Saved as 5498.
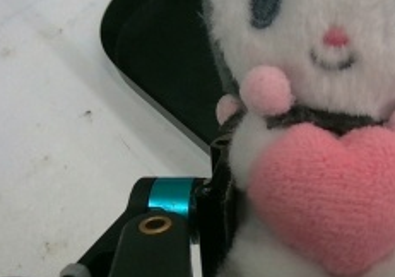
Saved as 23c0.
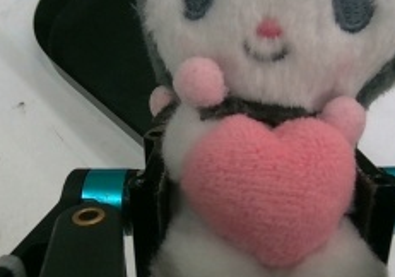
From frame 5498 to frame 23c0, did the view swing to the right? yes
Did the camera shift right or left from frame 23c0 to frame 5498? left
